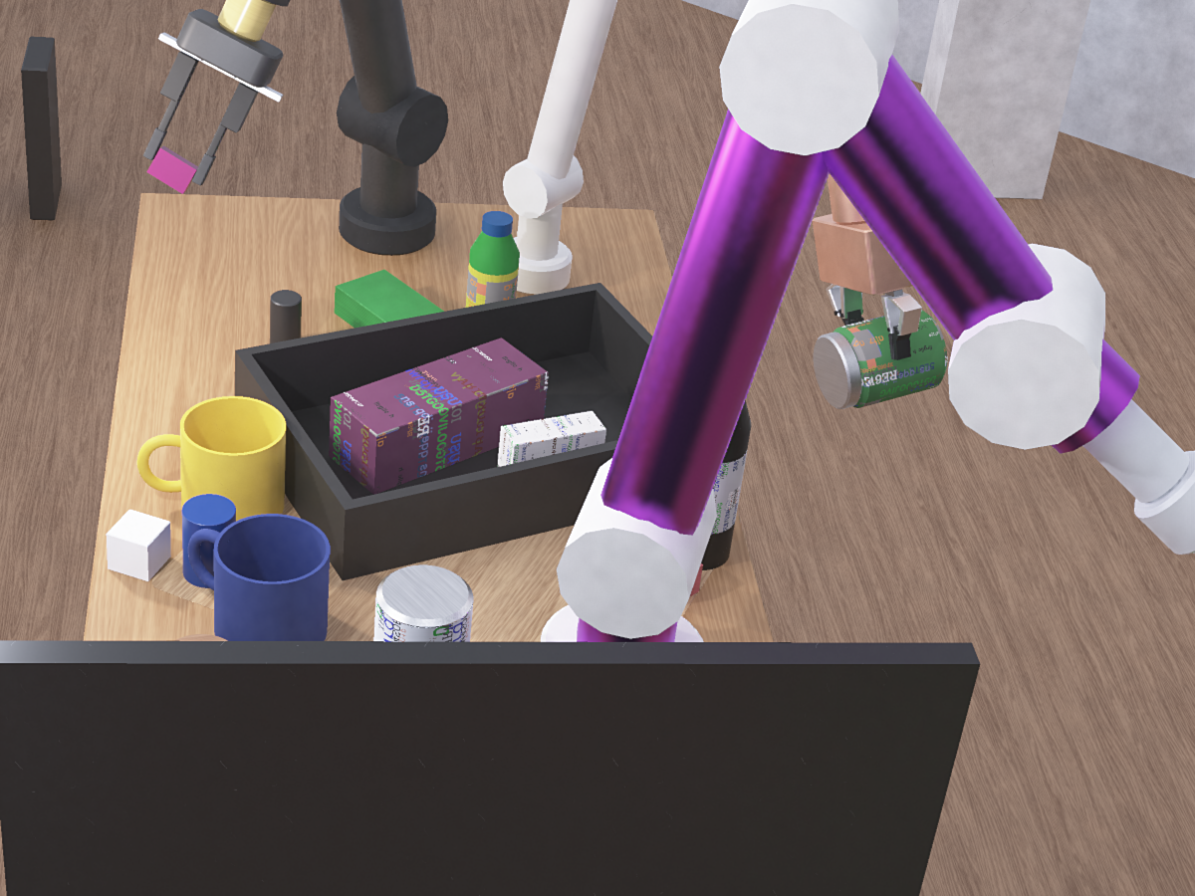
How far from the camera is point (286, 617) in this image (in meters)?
1.67

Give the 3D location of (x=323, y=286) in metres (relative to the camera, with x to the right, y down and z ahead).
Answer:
(-0.283, -0.167, 2.184)

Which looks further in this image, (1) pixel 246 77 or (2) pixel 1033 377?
(1) pixel 246 77

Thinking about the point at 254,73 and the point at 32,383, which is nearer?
the point at 254,73

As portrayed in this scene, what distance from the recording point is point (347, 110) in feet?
7.20

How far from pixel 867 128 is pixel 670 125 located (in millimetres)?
3400

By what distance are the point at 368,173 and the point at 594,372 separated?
1.127ft

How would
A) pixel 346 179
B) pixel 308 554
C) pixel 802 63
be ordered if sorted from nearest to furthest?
pixel 802 63 → pixel 308 554 → pixel 346 179

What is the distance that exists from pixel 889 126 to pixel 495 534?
614 mm

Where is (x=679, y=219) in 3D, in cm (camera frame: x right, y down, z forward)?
(17.0, -47.2, 438.2)

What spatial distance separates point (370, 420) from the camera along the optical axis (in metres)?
1.87

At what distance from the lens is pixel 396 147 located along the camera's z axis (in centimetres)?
216.7

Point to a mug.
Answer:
[227,472]

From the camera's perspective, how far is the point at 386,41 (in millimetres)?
2107

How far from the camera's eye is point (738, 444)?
5.853 ft

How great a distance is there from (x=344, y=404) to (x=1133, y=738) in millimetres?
1719

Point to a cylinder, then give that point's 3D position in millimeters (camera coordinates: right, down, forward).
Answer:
[285, 316], at (-301, -127, 2043)

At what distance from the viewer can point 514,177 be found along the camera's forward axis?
2153 millimetres

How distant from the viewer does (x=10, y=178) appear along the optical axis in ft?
13.93
